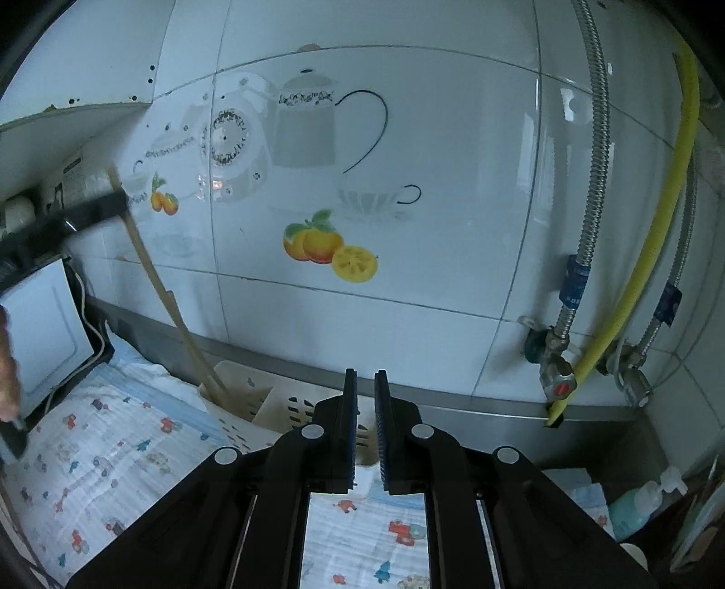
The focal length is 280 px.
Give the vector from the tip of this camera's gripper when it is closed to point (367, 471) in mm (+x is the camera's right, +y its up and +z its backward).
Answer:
(4, -123, -111)

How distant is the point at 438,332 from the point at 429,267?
72 millimetres

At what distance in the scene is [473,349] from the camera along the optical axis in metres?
0.282

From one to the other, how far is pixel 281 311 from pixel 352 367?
0.107 metres

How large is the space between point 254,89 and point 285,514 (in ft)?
1.054

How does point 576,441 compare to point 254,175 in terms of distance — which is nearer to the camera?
point 254,175

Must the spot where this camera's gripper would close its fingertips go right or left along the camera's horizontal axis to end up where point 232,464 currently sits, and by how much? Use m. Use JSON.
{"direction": "left", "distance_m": 0.036}

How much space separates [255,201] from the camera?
10.26 inches

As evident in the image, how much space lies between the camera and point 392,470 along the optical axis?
0.066m

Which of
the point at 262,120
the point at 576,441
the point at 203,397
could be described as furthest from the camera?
the point at 576,441

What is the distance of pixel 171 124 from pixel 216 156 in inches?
3.95

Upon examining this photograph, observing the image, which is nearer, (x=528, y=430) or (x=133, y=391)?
(x=528, y=430)

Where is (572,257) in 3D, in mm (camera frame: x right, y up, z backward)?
(192, 46, -198)

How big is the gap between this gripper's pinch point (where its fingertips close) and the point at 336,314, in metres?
0.176

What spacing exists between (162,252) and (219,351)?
169 mm

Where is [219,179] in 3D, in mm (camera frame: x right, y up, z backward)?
(-156, 142, -256)

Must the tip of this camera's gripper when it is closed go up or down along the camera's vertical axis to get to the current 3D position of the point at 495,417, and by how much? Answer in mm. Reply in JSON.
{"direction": "down", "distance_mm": 94}

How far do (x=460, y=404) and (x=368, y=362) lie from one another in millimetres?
122

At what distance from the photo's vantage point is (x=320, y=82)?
7.55 inches

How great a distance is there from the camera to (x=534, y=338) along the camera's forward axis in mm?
251

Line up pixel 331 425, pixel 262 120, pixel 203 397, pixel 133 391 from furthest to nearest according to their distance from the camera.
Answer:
1. pixel 133 391
2. pixel 203 397
3. pixel 262 120
4. pixel 331 425

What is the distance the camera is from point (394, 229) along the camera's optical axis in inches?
9.65

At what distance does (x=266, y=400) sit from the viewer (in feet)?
0.897

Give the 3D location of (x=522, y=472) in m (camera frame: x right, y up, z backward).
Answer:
(0.043, -0.044, -0.056)

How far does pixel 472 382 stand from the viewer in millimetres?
303

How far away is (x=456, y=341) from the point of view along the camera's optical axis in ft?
0.928

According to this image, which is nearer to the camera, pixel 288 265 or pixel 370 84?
pixel 370 84
